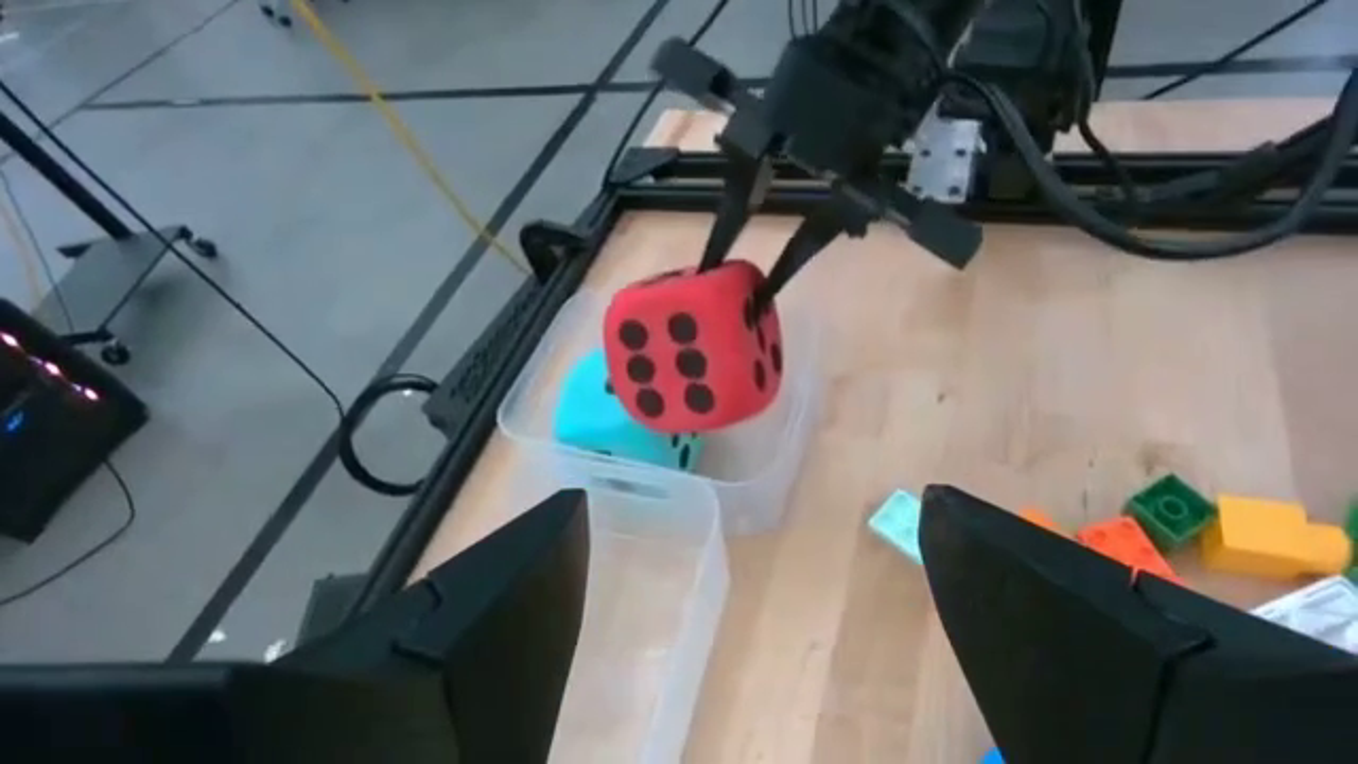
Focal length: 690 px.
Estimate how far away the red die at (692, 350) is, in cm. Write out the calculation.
Actual size ≈ 9.4 cm
Endpoints: (610, 369), (780, 332)
Size in the image = √((780 - 610)² + (369 - 332)²) = 174 px
Depth = focal length × actual size / size in the image = 690 × 9.4 / 174 = 37.3 cm
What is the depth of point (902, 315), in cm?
53.5
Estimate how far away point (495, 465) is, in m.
0.534
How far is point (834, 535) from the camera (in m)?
0.435
